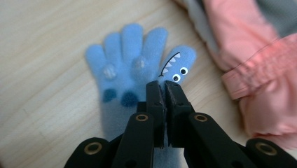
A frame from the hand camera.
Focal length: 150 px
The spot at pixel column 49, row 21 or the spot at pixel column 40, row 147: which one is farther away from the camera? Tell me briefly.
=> The spot at pixel column 49, row 21, I'd say.
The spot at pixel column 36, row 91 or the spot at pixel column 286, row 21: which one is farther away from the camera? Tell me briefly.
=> The spot at pixel column 36, row 91, I'd say.
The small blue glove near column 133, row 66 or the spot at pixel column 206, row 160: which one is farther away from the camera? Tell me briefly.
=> The small blue glove near column 133, row 66, I'd say.
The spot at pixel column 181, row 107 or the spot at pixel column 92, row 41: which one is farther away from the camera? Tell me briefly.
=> The spot at pixel column 92, row 41, I'd say.
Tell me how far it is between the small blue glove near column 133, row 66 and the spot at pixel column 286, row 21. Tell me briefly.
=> That's roughly 12.1 centimeters.
